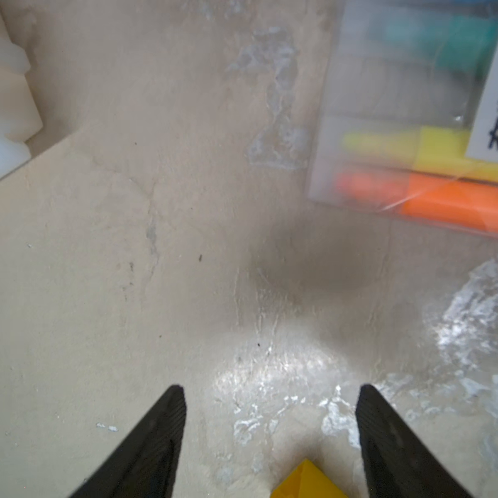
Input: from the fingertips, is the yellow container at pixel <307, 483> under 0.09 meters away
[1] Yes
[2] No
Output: [1]
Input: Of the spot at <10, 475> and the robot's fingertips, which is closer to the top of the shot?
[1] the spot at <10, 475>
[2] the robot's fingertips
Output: [2]
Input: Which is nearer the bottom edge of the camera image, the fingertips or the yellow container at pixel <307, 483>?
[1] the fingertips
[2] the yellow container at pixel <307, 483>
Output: [2]
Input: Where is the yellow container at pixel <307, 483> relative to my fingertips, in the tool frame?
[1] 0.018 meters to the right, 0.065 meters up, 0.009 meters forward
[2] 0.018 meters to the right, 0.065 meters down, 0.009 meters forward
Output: [2]
